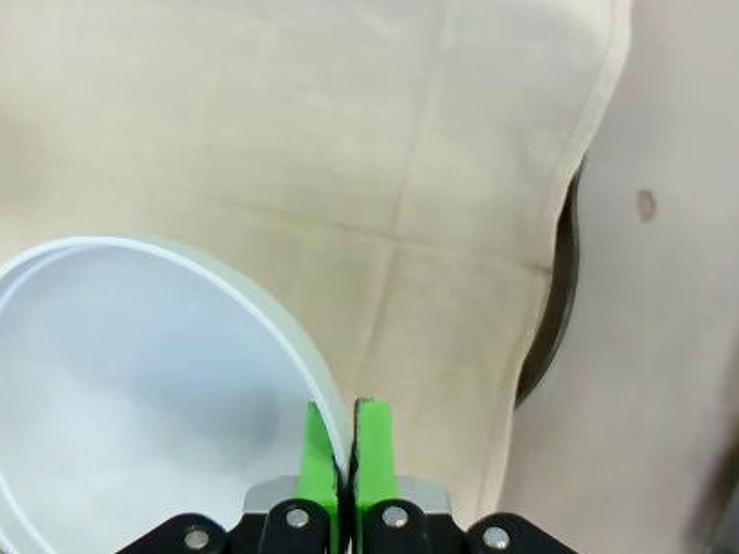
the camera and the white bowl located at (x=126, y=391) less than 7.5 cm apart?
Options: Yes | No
No
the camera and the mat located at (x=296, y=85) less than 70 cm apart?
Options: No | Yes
Yes
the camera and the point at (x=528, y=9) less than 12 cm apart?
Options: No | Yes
No
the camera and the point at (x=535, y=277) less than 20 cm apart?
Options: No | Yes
No
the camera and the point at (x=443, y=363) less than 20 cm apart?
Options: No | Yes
No
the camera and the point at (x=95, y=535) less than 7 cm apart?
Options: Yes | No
No
